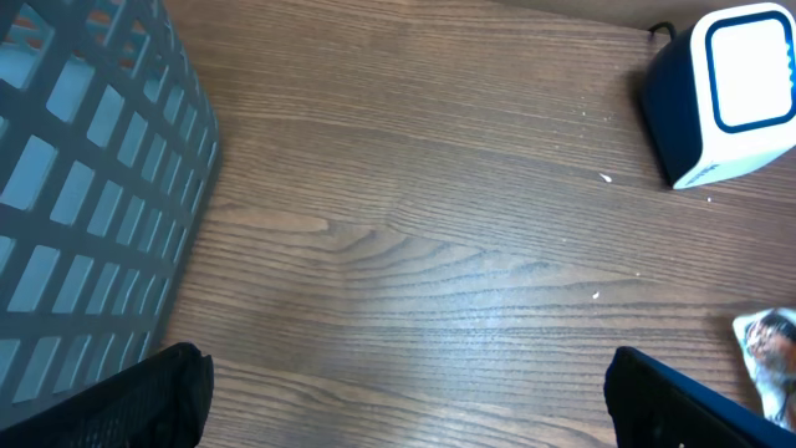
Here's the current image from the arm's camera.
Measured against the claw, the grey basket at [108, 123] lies left.
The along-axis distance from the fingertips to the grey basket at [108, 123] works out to 109 mm.
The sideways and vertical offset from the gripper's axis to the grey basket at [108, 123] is 130 mm to the left and 34 mm up.
